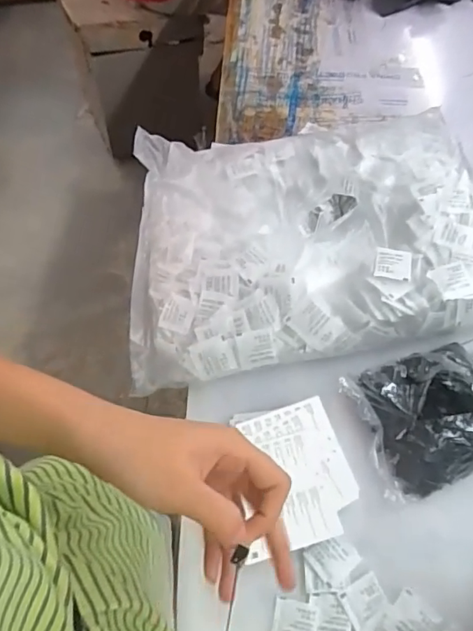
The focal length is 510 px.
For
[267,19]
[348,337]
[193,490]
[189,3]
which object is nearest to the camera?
[193,490]

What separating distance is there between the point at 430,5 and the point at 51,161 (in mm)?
1713

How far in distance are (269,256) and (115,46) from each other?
4.207ft

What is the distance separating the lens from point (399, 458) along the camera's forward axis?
0.508 metres

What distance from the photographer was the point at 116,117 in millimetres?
1959

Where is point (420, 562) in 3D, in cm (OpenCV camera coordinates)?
(17.5, 23.3, 48.0)

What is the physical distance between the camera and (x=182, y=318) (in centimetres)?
56.4

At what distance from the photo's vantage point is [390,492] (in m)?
0.511

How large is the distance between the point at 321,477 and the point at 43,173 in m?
2.079

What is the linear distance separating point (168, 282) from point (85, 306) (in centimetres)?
121.4

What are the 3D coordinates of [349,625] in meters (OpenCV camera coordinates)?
(0.101, 0.273, 0.457)

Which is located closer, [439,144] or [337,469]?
[337,469]

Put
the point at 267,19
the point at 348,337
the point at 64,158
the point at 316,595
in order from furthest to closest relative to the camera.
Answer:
the point at 64,158
the point at 267,19
the point at 348,337
the point at 316,595

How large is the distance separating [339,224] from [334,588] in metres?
0.364

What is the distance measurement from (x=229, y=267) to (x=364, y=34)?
0.707 meters

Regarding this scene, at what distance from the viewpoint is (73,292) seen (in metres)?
1.773

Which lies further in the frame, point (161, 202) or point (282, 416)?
point (161, 202)

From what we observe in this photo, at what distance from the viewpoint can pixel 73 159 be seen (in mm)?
2120

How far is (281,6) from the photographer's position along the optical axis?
1022 millimetres

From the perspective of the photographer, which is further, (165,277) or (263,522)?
(165,277)

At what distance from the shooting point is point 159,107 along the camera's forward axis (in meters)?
1.853

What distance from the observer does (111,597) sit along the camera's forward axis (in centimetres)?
33.3

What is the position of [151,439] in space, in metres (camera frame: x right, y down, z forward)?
(-0.047, 0.069, 0.295)
